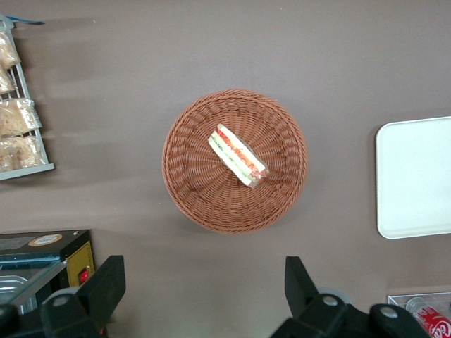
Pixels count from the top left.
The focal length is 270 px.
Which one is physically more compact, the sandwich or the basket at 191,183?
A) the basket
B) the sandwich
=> B)
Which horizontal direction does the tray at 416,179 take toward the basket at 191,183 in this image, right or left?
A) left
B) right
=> A)
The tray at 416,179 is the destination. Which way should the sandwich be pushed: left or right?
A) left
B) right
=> B)
